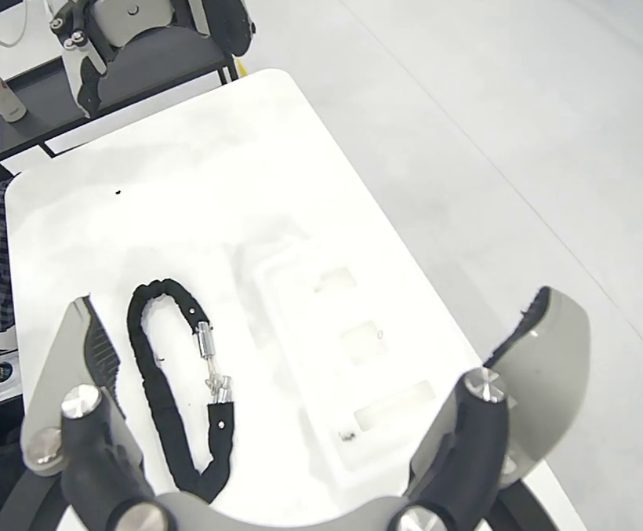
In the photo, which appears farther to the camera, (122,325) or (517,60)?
(517,60)

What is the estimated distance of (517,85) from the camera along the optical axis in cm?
144.3

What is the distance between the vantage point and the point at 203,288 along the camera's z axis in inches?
21.85

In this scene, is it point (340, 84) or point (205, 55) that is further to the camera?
point (340, 84)

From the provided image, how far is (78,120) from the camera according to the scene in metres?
1.029

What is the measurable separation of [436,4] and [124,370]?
6.377 ft

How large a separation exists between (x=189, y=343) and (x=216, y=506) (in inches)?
8.26

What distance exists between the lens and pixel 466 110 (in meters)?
1.409

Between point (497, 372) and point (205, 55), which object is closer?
point (497, 372)

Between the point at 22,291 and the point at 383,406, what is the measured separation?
59.0 centimetres

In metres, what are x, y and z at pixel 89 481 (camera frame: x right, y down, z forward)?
(-0.040, 0.037, 0.059)

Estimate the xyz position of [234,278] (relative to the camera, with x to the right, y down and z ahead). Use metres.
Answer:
(-0.132, 0.019, 0.558)

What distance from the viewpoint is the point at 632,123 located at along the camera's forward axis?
1333 mm

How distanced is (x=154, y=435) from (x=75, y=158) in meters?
0.542

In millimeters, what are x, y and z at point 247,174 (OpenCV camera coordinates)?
(-128, -155, 636)

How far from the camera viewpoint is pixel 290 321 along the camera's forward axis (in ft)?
1.605

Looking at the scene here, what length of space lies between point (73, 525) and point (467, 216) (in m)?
1.209

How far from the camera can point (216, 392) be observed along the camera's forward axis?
0.486 m

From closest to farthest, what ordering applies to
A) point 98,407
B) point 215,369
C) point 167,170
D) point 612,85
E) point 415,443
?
point 98,407 < point 415,443 < point 215,369 < point 167,170 < point 612,85

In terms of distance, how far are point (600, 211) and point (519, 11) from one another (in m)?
1.028

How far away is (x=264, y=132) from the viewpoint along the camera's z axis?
67.0 cm

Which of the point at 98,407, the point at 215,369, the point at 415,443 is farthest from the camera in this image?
the point at 215,369

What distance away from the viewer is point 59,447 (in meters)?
0.071
